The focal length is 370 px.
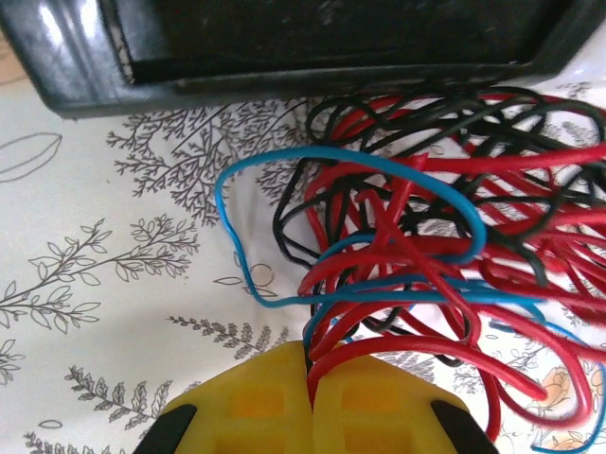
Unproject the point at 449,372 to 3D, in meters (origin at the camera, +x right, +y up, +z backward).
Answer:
(0.053, -0.054, -0.136)

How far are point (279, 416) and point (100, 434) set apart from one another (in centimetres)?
7.2

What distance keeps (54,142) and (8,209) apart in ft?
0.065

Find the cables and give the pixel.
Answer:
(417, 241)

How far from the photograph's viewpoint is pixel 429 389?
67mm

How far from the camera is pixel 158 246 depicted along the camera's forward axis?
10.1 centimetres

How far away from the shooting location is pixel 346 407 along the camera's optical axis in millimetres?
69

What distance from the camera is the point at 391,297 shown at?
0.237ft

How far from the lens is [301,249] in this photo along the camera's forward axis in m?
0.112

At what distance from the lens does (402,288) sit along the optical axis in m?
0.074

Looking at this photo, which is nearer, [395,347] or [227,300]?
[395,347]

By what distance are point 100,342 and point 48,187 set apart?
0.043 metres

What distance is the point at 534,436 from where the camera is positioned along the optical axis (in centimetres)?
15.3

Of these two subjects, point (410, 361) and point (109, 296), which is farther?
point (410, 361)

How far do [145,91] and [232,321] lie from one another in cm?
6.8

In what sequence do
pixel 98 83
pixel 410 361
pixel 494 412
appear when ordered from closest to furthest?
pixel 98 83 < pixel 494 412 < pixel 410 361

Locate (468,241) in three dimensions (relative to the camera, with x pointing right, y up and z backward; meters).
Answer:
(0.030, -0.003, -0.068)

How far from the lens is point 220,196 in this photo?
103 millimetres
